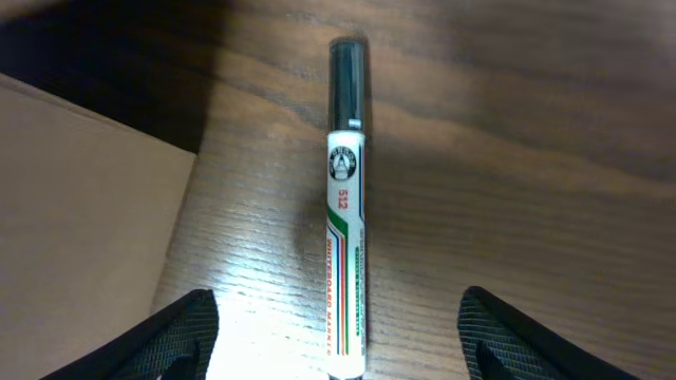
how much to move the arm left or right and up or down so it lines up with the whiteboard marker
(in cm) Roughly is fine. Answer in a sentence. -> I'd say 0 centimeters to the right and 1 centimeter up.
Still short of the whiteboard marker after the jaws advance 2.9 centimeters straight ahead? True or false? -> True.
